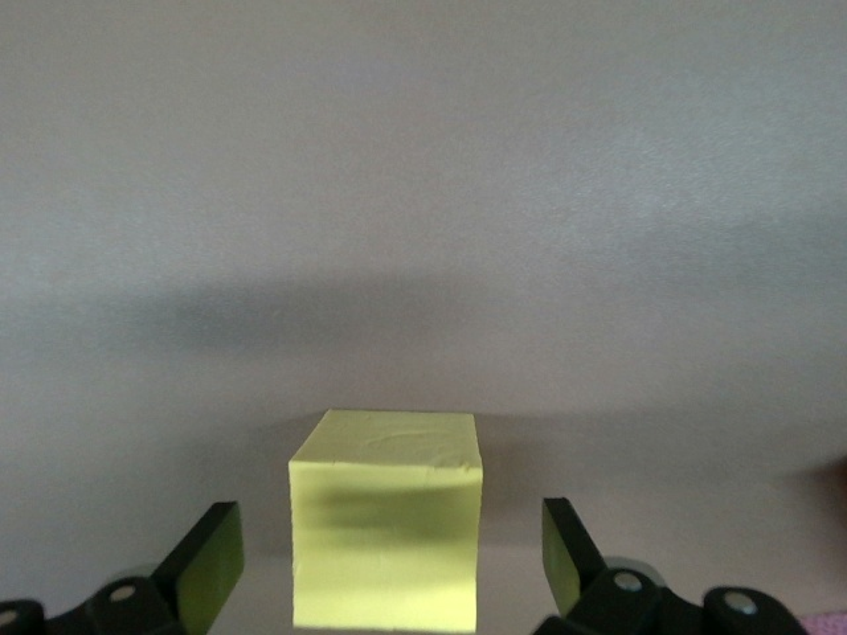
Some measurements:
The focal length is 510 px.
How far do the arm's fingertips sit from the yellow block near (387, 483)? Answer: approx 0.007 m
